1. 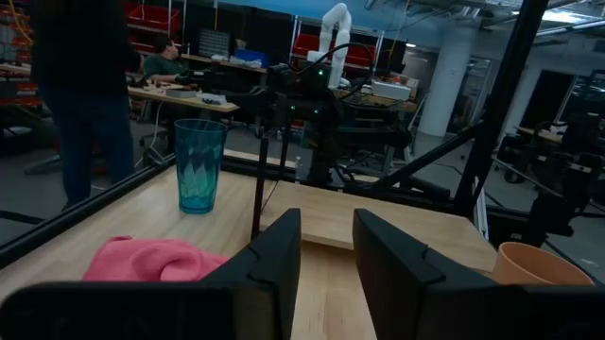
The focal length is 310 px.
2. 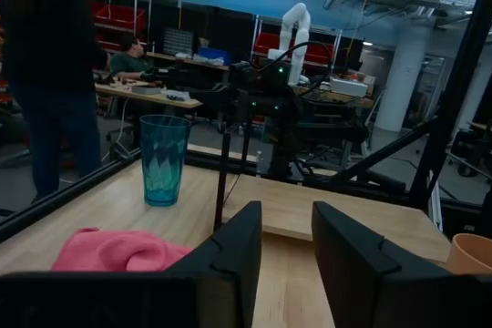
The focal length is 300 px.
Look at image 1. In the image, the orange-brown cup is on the right.
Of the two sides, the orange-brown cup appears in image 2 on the right.
